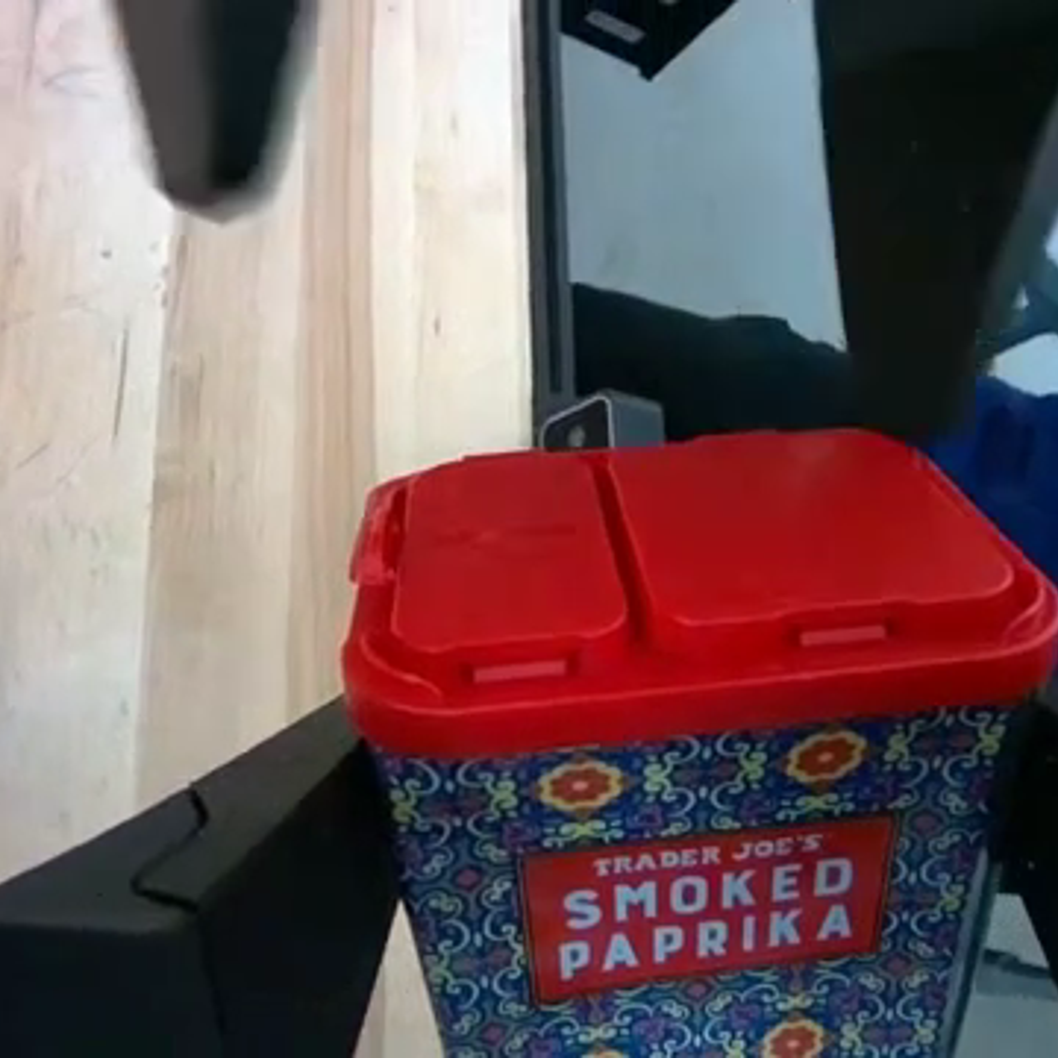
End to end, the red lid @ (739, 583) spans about 0.06 m.
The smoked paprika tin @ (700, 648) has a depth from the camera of 0.08 m.
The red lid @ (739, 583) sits 0.09 m from the camera.
